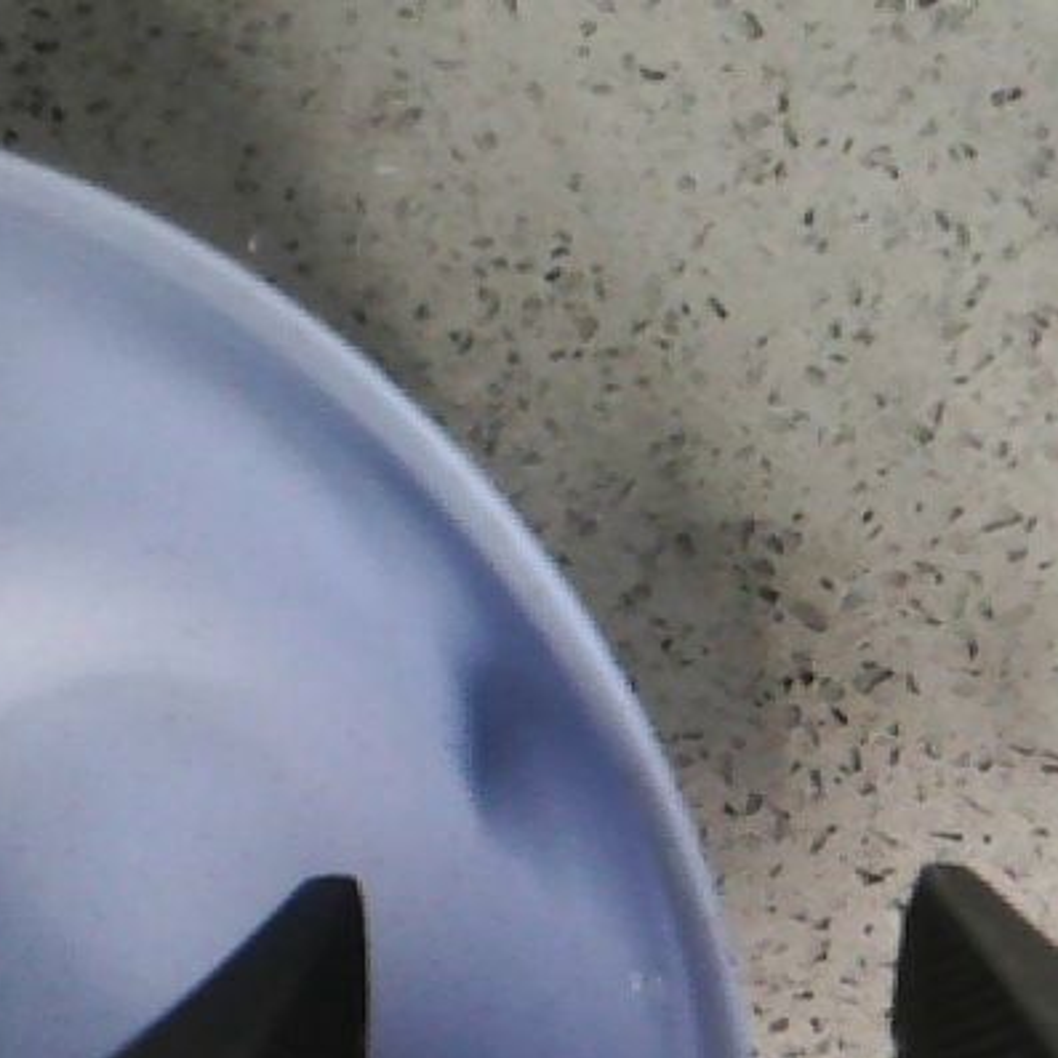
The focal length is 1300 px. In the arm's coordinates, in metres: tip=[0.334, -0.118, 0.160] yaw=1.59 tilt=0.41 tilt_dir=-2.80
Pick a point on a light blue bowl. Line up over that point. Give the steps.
Light blue bowl: pixel (169, 632)
Spot straight below the gripper: (657, 966)
Error right in the picture ≈ -0.059 m
Error up in the picture ≈ 0.032 m
Picture right, in the arm's axes = (cos(yaw), sin(yaw)) = (cos(1.59), sin(1.59)) = (-0.019, 1.000)
Picture up, in the arm's axes = (-sin(yaw), cos(yaw)) = (-1.000, -0.019)
Move = error right × picture right + error up × picture up = -0.059 × (-0.019, 1.000) + 0.032 × (-1.000, -0.019) = (-0.031, -0.060) m
New position = tip + move = (0.334, -0.118) + (-0.031, -0.060) = (0.303, -0.178) m
Distance to move = √((-0.031)² + (-0.060)²) = 0.068 m
Already lined up (within 0.02 m)? 0.068 ≥ 0.02, so no
